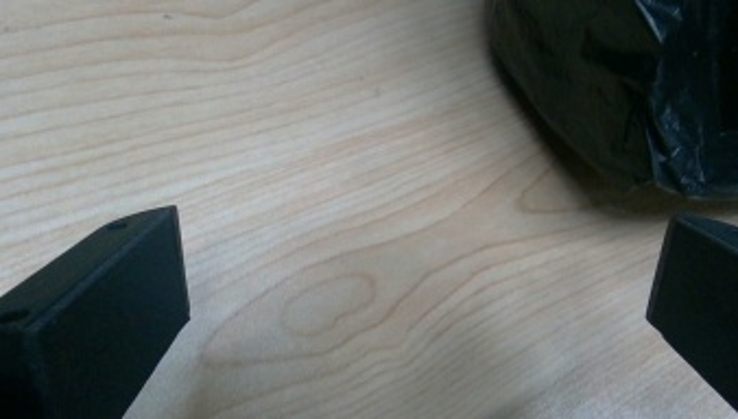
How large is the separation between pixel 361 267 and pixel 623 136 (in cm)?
8.0

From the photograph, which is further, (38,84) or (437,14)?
(437,14)

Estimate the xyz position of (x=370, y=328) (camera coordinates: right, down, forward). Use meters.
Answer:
(0.000, 0.030, 0.118)

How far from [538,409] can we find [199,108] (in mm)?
129

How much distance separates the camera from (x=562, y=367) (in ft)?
0.391

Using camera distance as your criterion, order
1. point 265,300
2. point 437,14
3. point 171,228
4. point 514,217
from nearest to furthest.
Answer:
point 171,228
point 265,300
point 514,217
point 437,14

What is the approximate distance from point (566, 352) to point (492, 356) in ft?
0.067

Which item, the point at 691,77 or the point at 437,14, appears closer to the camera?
the point at 691,77

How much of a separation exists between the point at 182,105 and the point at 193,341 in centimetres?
7.7

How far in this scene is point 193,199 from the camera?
0.131 meters

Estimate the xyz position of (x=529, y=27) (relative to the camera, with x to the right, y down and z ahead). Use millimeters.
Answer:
(51, -57, 148)

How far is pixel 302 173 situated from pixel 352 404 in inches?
2.63

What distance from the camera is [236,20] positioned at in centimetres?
17.7

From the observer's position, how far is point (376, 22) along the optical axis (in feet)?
0.617

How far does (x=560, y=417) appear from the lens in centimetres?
11.2

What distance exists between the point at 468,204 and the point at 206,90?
0.092 m

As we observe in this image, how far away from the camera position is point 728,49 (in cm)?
12.0

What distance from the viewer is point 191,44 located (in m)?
0.167

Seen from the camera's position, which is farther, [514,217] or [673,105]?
[514,217]

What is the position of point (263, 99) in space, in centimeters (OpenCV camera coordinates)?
(-3.5, -3.6, 15.6)

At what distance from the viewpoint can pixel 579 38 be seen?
0.117 meters

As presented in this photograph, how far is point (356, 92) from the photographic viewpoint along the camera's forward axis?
0.538 feet

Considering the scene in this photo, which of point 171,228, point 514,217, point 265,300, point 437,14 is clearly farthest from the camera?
point 437,14
